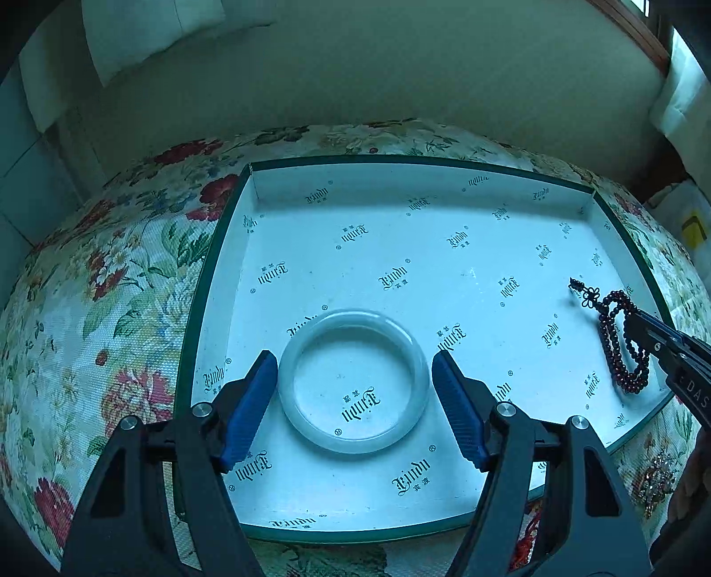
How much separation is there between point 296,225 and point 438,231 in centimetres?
9.8

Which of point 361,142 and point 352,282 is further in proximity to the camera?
point 361,142

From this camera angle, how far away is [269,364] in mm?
109

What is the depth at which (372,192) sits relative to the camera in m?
0.196

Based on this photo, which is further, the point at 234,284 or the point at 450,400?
the point at 234,284

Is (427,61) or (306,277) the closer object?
(306,277)

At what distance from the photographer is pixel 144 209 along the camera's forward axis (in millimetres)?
230

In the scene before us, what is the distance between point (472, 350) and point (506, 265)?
7.3cm

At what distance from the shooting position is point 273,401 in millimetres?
118

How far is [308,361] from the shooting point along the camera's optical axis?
0.428ft

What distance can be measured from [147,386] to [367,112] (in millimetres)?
419

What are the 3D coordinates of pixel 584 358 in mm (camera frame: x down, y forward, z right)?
(47, 129, 151)

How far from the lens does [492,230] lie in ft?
0.613

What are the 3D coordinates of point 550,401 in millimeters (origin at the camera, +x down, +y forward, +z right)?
(65, 116, 110)

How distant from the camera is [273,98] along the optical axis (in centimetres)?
32.0

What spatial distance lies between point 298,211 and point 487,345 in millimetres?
153

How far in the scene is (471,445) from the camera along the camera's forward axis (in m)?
0.069
